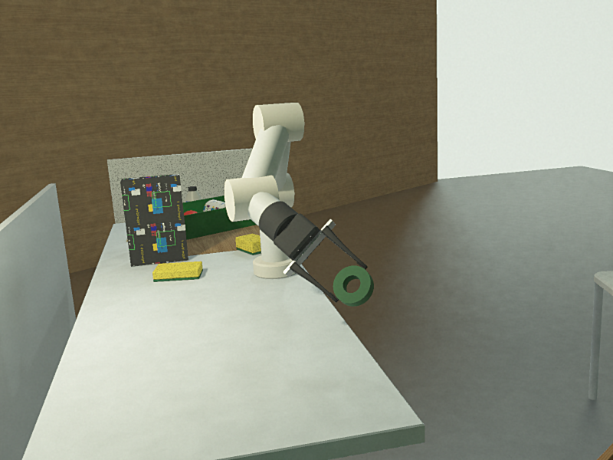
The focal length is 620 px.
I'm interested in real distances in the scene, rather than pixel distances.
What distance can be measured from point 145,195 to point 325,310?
2.045 ft

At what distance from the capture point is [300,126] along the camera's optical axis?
132.2cm

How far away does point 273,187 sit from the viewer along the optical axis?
122.0 cm

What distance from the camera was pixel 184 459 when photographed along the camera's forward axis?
77.7 cm

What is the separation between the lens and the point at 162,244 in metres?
1.636

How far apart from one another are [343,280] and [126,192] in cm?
75.5

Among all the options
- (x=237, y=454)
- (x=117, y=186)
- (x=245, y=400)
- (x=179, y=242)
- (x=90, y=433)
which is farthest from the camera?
(x=117, y=186)

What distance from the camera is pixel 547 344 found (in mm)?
2648

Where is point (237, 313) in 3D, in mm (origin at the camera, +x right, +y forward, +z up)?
(-140, 1262, -168)

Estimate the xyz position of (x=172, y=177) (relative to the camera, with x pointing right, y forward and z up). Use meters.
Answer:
(-0.346, 1.604, 0.135)

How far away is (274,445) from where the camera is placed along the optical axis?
79.5 centimetres

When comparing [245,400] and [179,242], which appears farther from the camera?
[179,242]

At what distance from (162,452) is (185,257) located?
0.899m

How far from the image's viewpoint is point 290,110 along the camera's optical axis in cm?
131.7

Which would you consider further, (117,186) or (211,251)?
(117,186)

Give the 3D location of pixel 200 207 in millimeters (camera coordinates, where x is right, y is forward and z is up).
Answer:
(-360, 2114, 77)

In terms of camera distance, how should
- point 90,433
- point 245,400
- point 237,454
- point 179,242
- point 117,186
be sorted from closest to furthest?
point 237,454 → point 90,433 → point 245,400 → point 179,242 → point 117,186

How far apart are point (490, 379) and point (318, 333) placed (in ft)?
4.807

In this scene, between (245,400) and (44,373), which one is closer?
(245,400)

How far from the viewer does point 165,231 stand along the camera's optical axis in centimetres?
163.0

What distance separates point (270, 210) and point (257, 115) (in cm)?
26.5

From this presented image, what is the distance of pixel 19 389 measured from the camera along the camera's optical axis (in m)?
1.434

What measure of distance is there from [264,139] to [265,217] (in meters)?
0.200
